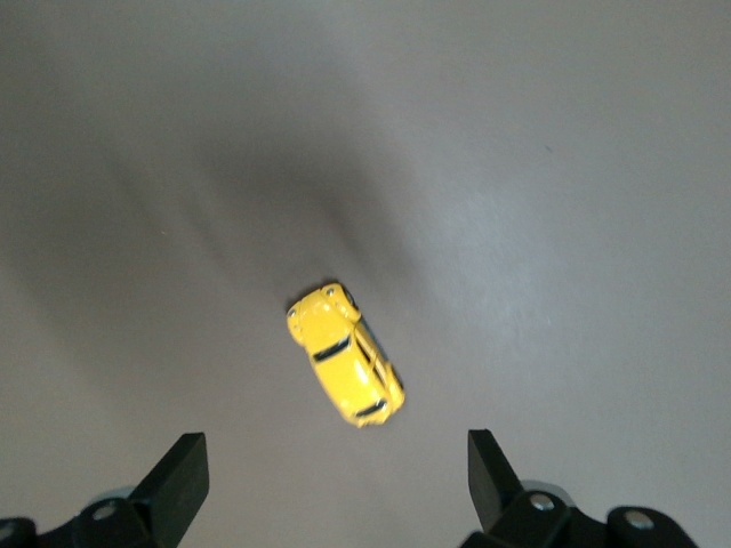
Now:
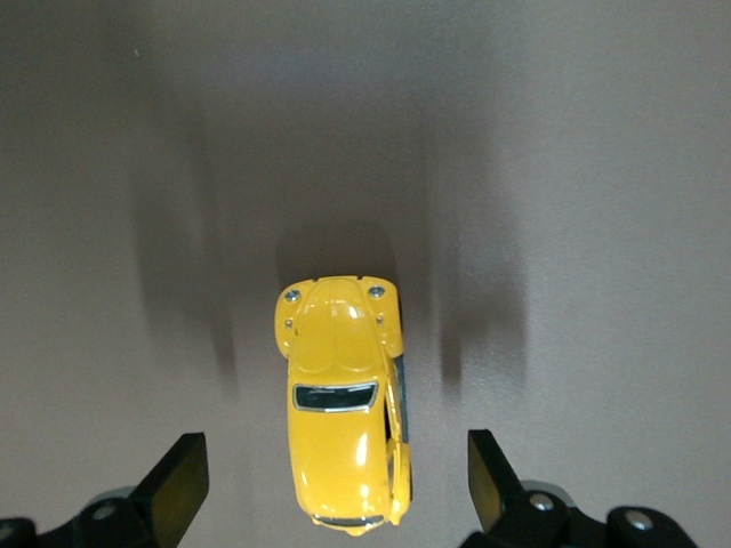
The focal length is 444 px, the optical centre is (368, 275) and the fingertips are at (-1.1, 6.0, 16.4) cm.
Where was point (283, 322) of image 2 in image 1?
[293, 327]
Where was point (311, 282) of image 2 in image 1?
[300, 304]
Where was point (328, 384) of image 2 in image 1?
[327, 346]
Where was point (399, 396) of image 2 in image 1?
[369, 336]
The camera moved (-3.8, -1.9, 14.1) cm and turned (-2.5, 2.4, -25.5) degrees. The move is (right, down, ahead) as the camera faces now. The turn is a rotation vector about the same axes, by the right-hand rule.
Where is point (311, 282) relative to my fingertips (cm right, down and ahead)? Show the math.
Match in image 1: (300, 304)
Lens distortion: small
With the camera's turn undone = (300, 304) rotated by (2.5, -2.4, 25.5) degrees = (280, 249)
Parallax in y = 249 - 282 = -33 px
Pixels from centre = 249 - 275 = -26 px
Depth = (focal length · move down - pixels from centre · move ahead) / parallax = (444 · (-1.9) - (-26) · 14.1) / (-33) = (-843.6 - (-366.6)) / (-33) = -477 / (-33) = 14.5 cm
Right of the camera = (x - centre x) · depth / focal length = (311 - 368) · 14.5 / 444 = -1.9 cm
Down from the camera = (y - centre y) · depth / focal length = (282 - 275) · 14.5 / 444 = 0.2 cm
Offset = (right, down, depth) - fingertips = (-1.9, 0.2, 14.5) - (-1.1, 6.0, 16.4) = (-0.8, -5.8, -1.9) cm
Between the fingers? no
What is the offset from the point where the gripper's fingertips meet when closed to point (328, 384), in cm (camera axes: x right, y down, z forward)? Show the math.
Match in image 1: (327, 346)
Lens distortion: small
With the camera's turn undone = (327, 346) rotated by (2.5, -2.4, 25.5) degrees = (287, 299)
Parallax in y = 299 - 384 = -85 px
Pixels from centre = 299 - 275 = 24 px
Depth = (focal length · move down - pixels from centre · move ahead) / parallax = (444 · (-1.9) - 24 · 14.1) / (-85) = (-843.6 - 338.4) / (-85) = -1182 / (-85) = 13.9 cm
Right of the camera = (x - centre x) · depth / focal length = (328 - 368) · 13.9 / 444 = -1.3 cm
Down from the camera = (y - centre y) · depth / focal length = (384 - 275) · 13.9 / 444 = 3.4 cm
Offset = (right, down, depth) - fingertips = (-1.3, 3.4, 13.9) - (-1.1, 6.0, 16.4) = (-0.2, -2.6, -2.5) cm
Between the fingers? no
